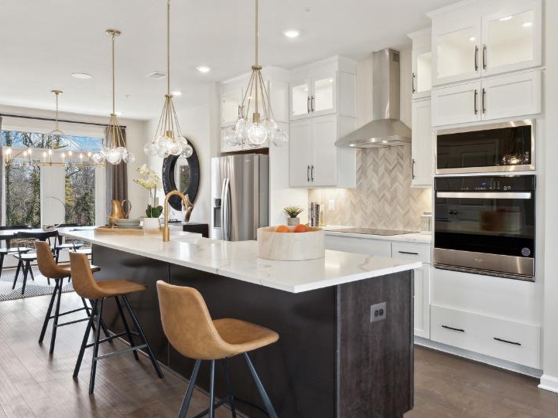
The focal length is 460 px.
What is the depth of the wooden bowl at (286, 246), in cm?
252.0
